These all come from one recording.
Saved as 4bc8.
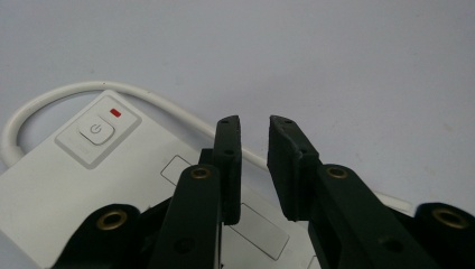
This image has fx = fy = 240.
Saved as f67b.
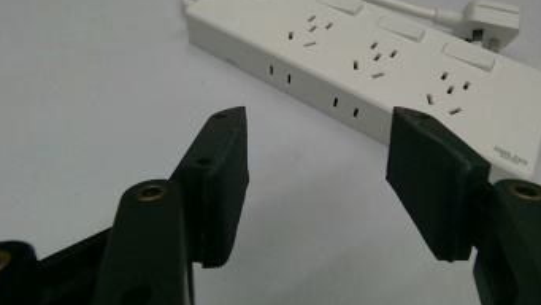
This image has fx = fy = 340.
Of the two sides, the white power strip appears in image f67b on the right.
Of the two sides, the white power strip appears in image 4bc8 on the left.
